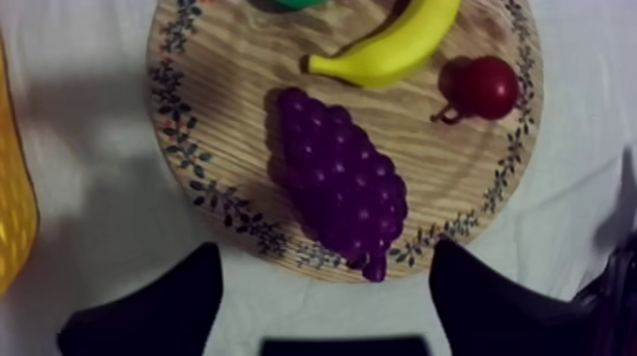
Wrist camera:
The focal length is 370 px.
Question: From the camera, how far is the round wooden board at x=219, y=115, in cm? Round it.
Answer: From the viewpoint of this photo, the round wooden board at x=219, y=115 is 23 cm away.

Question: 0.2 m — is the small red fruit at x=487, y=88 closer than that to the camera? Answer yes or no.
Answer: no

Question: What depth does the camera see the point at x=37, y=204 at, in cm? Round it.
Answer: The point at x=37, y=204 lies at roughly 21 cm from the camera.

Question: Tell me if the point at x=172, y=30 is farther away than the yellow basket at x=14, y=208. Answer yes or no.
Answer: yes

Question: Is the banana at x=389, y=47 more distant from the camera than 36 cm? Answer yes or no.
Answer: no

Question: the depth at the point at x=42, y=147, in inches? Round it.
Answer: Seen from the camera, the point at x=42, y=147 lies at a depth of 8 in.

